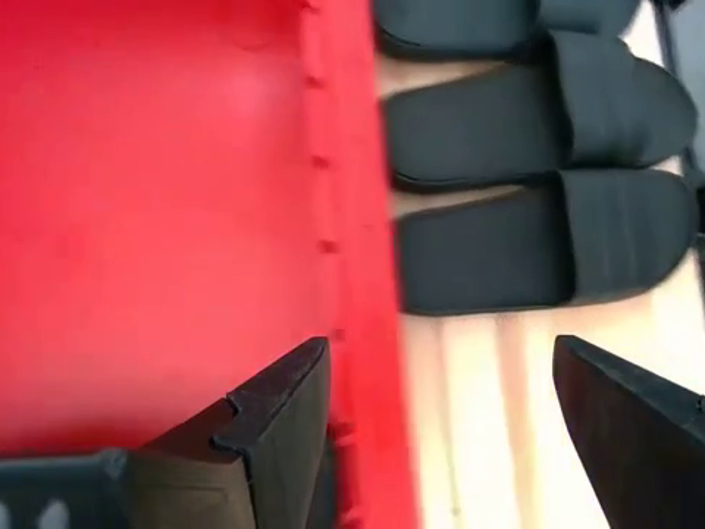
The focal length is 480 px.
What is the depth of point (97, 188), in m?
0.345
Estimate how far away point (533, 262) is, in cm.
35.3
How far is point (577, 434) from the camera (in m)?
0.095
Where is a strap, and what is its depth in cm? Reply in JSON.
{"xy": [597, 59], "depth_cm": 36.0}
